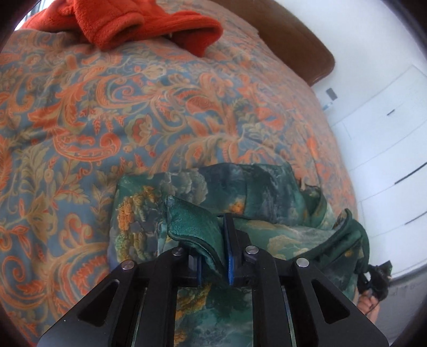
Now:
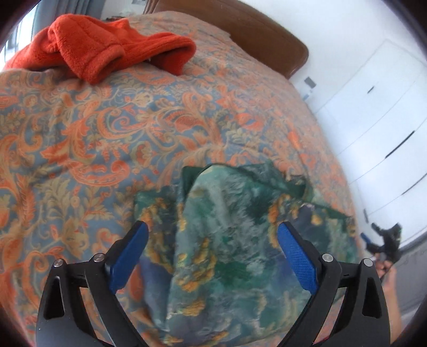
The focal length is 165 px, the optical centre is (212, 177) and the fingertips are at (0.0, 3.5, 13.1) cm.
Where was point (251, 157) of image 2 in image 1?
[267, 156]
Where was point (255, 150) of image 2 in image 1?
[272, 150]
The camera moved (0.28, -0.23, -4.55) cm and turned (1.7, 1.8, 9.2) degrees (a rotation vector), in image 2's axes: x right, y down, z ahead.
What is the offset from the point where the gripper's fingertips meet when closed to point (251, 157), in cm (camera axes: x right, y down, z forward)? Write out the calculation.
In image 1: (267, 156)
Lens distortion: small
Without the rotation = (267, 156) rotated by (-1.7, -1.8, -9.2) degrees = (258, 153)
Disparity in x = 258 − 251 = 7 px, too small to triangulate
Depth ≈ 34.1 cm
Right of the camera ≈ 8.4 cm
Down from the camera ≈ -4.2 cm
From the fingertips = (right, down, depth) − fingertips = (8.4, -4.2, 34.1) − (0.0, 3.5, 13.1) = (8.4, -7.7, 21.0) cm
If I closed now, would that point be between the fingertips? no
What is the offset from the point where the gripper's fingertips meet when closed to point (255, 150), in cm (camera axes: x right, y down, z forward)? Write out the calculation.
In image 1: (272, 150)
Lens distortion: small
Without the rotation = (272, 150) rotated by (-1.7, -1.8, -9.2) degrees = (261, 147)
Disparity in x = 261 − 255 = 6 px, too small to triangulate
Depth ≈ 36.1 cm
Right of the camera ≈ 9.9 cm
Down from the camera ≈ -6.1 cm
From the fingertips = (right, down, depth) − fingertips = (9.9, -6.1, 36.1) − (0.0, 3.5, 13.1) = (9.9, -9.6, 23.0) cm
If I closed now, would that point be between the fingertips? no
